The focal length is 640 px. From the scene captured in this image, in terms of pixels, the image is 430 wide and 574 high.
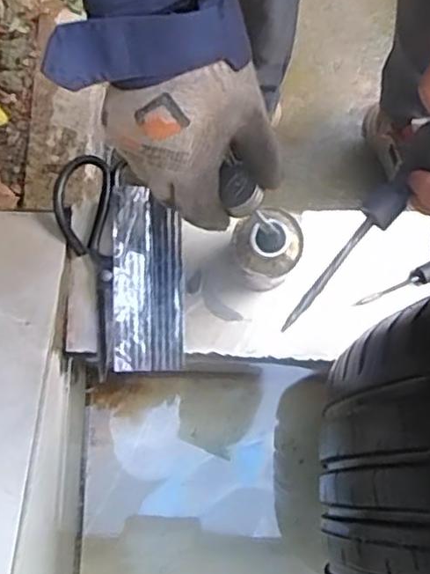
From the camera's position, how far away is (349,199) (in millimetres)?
1039

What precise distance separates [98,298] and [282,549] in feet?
1.113

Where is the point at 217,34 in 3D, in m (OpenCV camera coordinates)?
(0.001, -0.149, 0.387)

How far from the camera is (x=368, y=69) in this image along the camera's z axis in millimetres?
1102

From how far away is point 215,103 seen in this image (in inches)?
15.84

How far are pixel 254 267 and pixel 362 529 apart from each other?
253 mm

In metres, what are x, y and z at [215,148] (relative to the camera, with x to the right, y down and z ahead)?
(0.000, -0.089, 0.415)

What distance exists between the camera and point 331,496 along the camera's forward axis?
1.387 ft

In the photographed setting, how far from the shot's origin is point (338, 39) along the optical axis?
3.652 feet

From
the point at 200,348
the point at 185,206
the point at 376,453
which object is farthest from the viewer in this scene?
the point at 200,348

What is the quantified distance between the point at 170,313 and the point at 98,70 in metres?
0.287

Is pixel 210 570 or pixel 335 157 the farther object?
pixel 335 157

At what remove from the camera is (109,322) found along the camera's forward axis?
0.626m

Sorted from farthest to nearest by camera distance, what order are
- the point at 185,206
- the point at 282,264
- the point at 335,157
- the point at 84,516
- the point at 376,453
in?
the point at 335,157
the point at 84,516
the point at 282,264
the point at 185,206
the point at 376,453

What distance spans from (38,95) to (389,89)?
0.518 meters

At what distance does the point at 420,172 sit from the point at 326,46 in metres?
0.850

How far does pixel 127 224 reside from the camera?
0.636m

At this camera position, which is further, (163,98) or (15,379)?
(15,379)

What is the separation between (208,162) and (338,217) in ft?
0.883

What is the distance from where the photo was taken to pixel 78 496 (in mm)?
706

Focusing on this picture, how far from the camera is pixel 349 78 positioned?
109.7 centimetres

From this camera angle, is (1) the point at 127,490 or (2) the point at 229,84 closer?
(2) the point at 229,84

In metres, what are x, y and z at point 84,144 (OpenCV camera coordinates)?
(-0.191, -0.208, 0.949)
